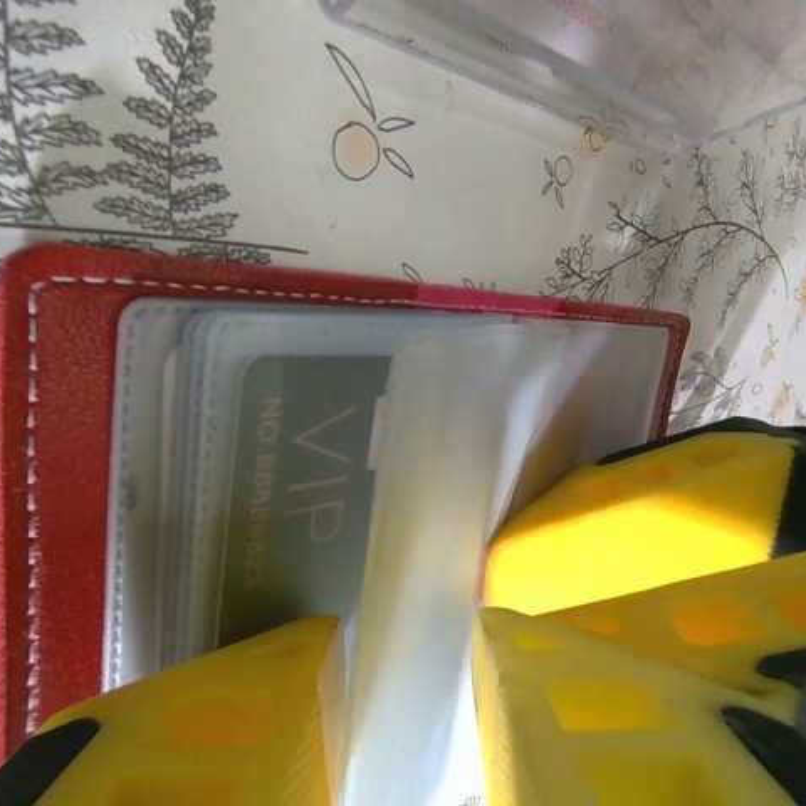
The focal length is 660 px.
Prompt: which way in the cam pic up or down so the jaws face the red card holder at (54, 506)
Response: up

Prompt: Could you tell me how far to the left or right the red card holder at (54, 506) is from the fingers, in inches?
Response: left by 1.6 inches

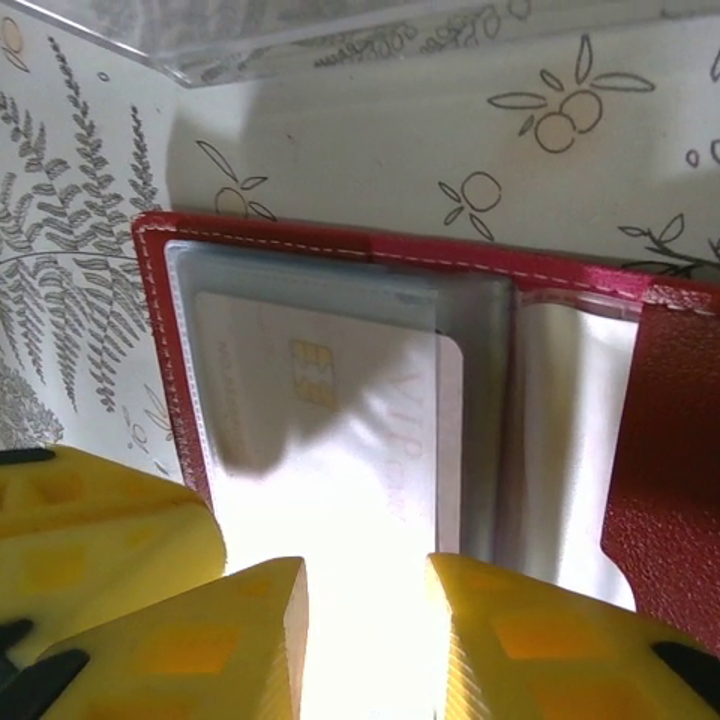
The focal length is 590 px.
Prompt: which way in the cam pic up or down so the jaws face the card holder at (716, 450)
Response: up

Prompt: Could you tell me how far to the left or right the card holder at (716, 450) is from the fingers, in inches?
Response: right by 1.7 inches

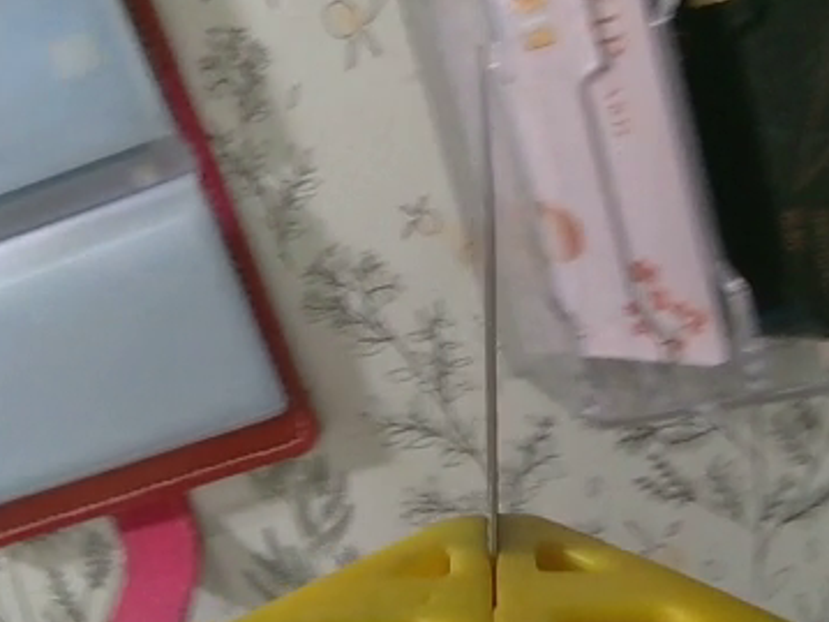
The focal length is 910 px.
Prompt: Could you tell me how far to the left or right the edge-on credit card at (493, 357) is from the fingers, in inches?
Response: right by 0.1 inches

